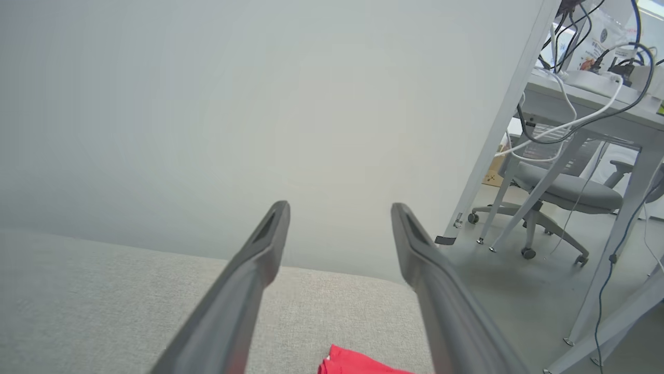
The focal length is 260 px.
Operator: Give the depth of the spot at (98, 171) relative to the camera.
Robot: 536 millimeters
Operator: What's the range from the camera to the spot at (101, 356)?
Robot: 231 millimeters
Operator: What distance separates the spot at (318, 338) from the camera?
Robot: 306 millimeters
